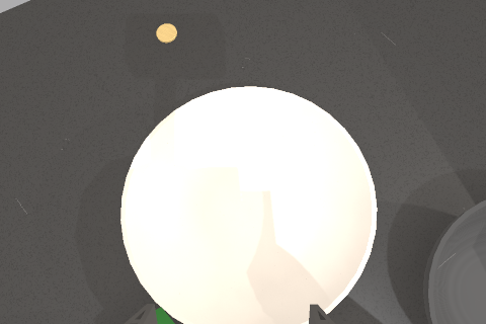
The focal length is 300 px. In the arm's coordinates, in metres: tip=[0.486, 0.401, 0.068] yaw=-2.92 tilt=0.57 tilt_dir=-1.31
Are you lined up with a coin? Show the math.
Coin: pixel (166, 32)
Going straight down, the gripper lands at: (245, 290)
Offset right in the image ~ -0.071 m
Offset up in the image ~ 0.218 m
Image right, in the arm's axes = (cos(yaw), sin(yaw)) = (cos(-2.92), sin(-2.92)) = (-0.976, -0.220)
Image up, in the arm's axes = (-sin(yaw), cos(yaw)) = (0.220, -0.976)
Move = offset right * image right + offset up * image up = -0.071 * (-0.976, -0.220) + 0.218 * (0.220, -0.976) = (0.117, -0.197) m
Goal = tip + move = (0.486, 0.401) + (0.117, -0.197) = (0.603, 0.204) m
Length of the move = sqrt(0.117**2 + (-0.197)**2) = 0.229 m
Lined up (within 0.02 m)? 0.229 >= 0.02, so no
